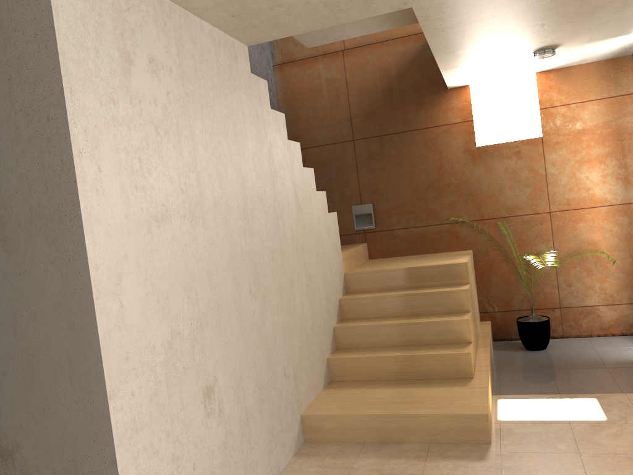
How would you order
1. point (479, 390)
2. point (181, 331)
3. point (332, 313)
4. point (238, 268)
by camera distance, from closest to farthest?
1. point (181, 331)
2. point (238, 268)
3. point (479, 390)
4. point (332, 313)

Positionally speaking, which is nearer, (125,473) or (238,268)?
(125,473)

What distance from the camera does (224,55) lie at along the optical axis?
3012 millimetres

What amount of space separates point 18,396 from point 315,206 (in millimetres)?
2627

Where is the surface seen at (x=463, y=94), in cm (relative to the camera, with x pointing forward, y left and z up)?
(534, -144, 139)

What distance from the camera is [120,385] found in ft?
6.37

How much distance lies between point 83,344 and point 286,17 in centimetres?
196

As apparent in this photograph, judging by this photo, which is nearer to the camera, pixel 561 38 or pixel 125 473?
pixel 125 473

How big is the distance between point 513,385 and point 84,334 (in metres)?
3.31

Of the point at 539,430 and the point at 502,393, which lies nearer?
the point at 539,430

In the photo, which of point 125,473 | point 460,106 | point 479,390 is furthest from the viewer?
point 460,106

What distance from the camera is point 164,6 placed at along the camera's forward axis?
8.12ft

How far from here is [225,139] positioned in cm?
291

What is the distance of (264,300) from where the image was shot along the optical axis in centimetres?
317

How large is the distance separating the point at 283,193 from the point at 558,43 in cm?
244

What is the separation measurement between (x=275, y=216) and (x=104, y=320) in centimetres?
168

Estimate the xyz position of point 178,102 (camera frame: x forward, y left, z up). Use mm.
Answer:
(2505, 631, 617)

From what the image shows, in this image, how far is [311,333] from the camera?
12.7 ft

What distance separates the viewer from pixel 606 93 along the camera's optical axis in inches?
195

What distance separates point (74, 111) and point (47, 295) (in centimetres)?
65

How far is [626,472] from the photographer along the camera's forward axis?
2.67 meters

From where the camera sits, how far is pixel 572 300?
5181 millimetres

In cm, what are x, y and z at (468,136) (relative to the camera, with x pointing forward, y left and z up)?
(535, -149, 99)
